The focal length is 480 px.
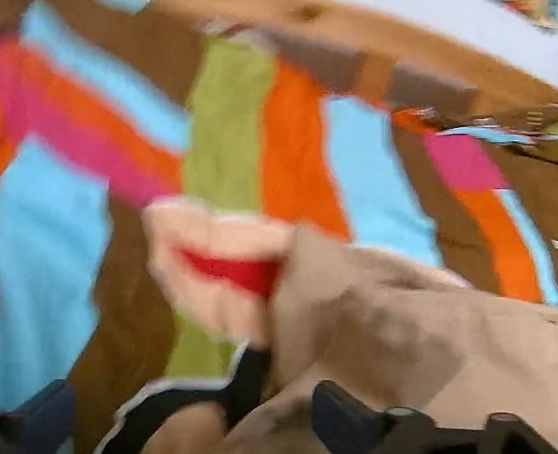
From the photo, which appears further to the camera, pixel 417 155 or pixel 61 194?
pixel 417 155

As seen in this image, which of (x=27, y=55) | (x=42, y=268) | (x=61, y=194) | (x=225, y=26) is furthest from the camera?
(x=225, y=26)

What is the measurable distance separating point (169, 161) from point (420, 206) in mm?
234

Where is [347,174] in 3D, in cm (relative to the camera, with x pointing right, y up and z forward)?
(6.4, 4.9, 44.1)

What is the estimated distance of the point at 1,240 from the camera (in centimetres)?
17.5

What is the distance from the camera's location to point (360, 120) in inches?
20.40

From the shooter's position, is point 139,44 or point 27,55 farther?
point 139,44

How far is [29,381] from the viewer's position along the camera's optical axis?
14.9 centimetres

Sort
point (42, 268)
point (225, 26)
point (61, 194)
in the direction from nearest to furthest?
point (42, 268) < point (61, 194) < point (225, 26)

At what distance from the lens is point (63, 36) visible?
0.293 m

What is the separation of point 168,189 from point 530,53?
0.684 metres

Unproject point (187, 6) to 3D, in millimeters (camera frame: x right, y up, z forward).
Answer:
(-97, 259, 511)

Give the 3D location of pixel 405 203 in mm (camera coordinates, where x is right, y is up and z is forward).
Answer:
(116, 23, 429)

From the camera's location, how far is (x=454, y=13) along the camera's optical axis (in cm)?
63.8

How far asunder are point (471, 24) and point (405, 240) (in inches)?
17.95

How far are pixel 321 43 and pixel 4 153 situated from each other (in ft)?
1.492

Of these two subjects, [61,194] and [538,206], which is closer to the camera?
[61,194]

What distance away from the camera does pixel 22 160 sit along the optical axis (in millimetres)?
212

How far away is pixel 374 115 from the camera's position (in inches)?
21.23

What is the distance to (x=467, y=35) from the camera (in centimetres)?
65.8

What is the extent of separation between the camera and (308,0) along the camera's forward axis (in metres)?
0.542

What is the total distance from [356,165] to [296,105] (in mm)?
89

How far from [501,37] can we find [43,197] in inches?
28.33
